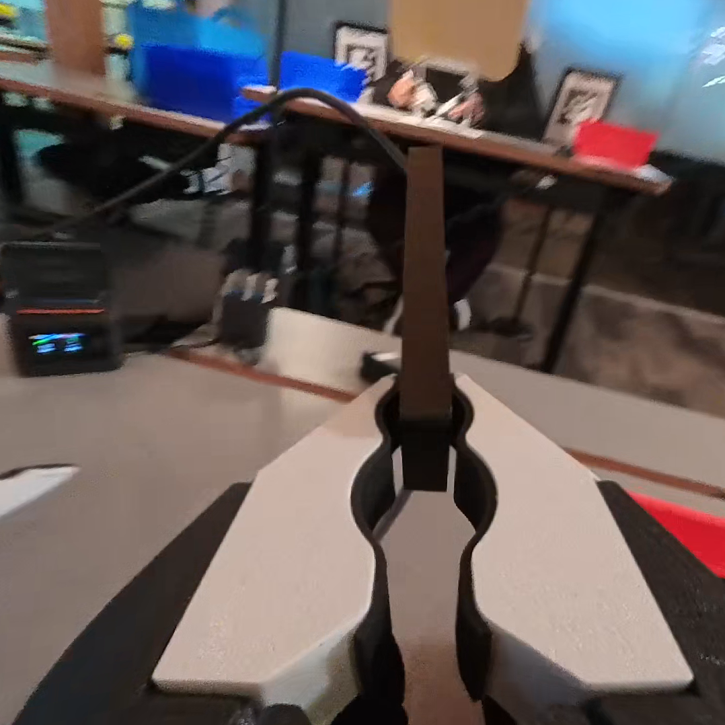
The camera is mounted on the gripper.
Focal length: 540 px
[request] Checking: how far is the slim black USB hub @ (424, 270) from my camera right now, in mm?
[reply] 138 mm
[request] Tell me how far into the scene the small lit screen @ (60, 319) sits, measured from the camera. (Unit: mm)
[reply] 460 mm
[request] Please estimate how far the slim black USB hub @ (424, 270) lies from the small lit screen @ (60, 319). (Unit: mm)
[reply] 403 mm
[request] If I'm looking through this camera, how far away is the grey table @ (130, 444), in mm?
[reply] 404 mm
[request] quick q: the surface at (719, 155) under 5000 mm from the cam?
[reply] Yes
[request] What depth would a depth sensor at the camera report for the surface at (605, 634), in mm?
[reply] 62 mm
